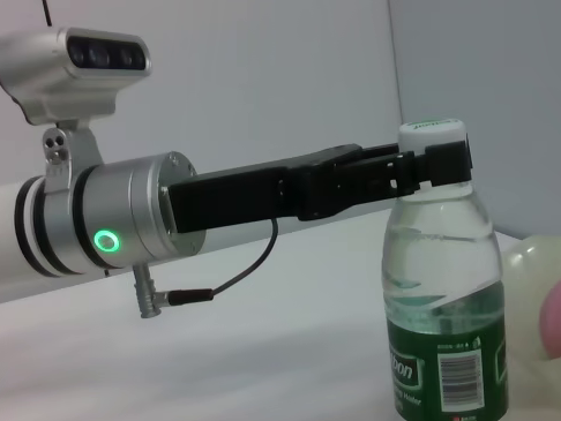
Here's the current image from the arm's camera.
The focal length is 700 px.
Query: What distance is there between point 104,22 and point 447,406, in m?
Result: My estimate is 0.551 m.
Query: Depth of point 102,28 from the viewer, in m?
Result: Point 102,28 sits about 0.731 m away.
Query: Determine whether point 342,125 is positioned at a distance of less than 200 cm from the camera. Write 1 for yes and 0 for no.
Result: 1
